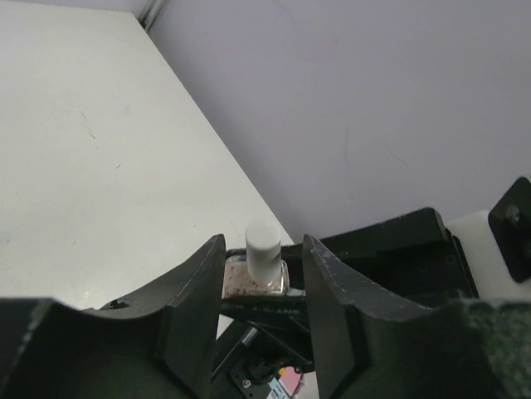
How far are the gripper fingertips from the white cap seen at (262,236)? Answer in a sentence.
The distance separating the white cap seen at (262,236) from the fingertips is 0.3 in.
